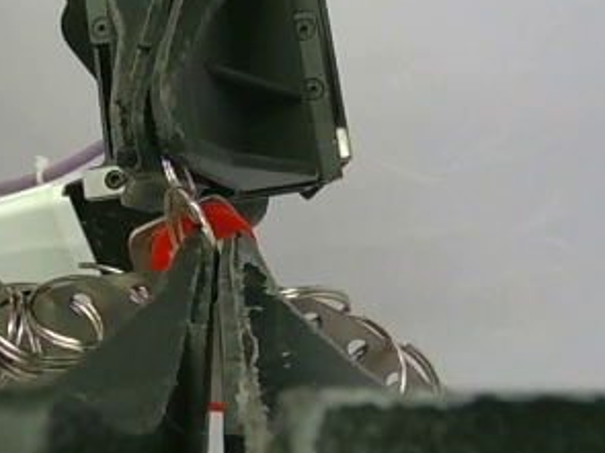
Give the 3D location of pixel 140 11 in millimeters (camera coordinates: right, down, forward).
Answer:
(-40, -54, 194)

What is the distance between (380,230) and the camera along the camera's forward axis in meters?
0.756

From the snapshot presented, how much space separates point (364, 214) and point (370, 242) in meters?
0.029

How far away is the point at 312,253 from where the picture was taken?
76.4 centimetres

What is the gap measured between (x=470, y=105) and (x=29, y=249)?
43.2cm

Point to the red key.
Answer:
[173,242]

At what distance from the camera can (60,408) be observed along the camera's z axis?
0.113 feet

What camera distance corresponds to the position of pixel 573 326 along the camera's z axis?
31.25 inches

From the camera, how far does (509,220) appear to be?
0.753 meters

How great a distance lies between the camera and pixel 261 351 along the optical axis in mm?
91

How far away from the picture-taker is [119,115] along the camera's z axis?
6.25 inches

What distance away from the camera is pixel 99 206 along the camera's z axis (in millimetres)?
362

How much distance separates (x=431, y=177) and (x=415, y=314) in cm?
13.8

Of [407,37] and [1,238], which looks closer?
[1,238]

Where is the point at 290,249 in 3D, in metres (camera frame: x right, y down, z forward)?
(-0.013, 0.020, 0.762)

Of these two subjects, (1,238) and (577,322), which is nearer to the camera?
(1,238)

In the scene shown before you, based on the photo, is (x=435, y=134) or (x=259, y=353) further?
(x=435, y=134)

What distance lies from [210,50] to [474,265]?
0.611 m
